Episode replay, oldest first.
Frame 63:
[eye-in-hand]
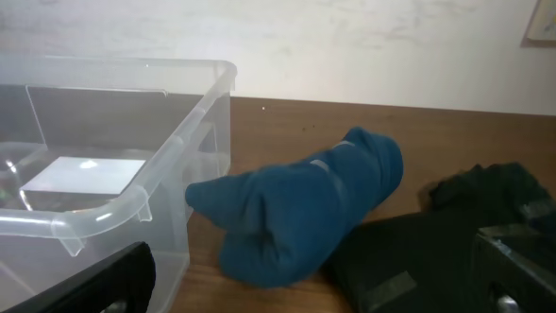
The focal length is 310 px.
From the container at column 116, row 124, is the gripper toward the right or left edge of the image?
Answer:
right
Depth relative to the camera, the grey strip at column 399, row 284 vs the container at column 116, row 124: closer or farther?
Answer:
closer
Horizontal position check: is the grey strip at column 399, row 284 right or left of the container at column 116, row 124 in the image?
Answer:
right
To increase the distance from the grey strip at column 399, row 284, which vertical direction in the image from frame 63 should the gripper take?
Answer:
up
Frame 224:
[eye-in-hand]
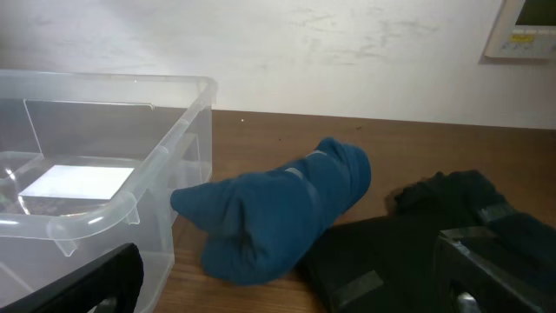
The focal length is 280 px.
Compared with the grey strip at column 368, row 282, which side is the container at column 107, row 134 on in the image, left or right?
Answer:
left
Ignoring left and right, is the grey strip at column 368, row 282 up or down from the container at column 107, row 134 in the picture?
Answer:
down
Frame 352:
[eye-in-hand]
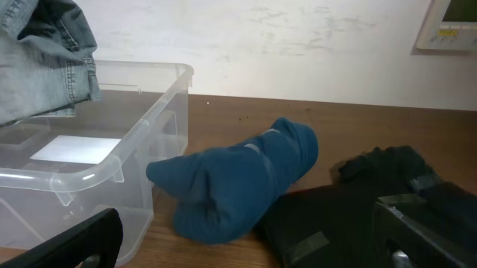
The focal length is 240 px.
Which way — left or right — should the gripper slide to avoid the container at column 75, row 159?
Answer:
right
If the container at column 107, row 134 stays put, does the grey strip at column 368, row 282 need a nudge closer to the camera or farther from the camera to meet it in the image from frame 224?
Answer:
farther
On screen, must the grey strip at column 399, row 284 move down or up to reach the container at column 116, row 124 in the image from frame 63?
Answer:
up
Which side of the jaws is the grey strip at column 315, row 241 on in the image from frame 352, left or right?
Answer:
right
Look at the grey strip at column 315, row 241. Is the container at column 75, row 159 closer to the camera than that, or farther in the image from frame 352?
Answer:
farther
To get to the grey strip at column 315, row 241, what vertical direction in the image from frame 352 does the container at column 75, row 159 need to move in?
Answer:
down
